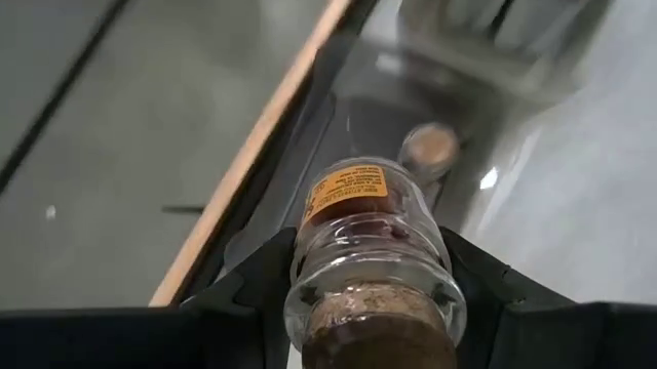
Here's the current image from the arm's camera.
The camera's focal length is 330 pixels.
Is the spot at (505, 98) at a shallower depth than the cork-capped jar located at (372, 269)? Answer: no
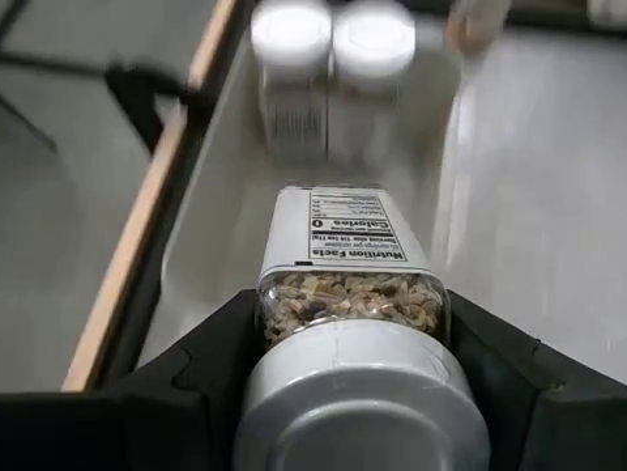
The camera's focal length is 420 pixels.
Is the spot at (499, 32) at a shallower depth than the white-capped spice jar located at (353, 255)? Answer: no
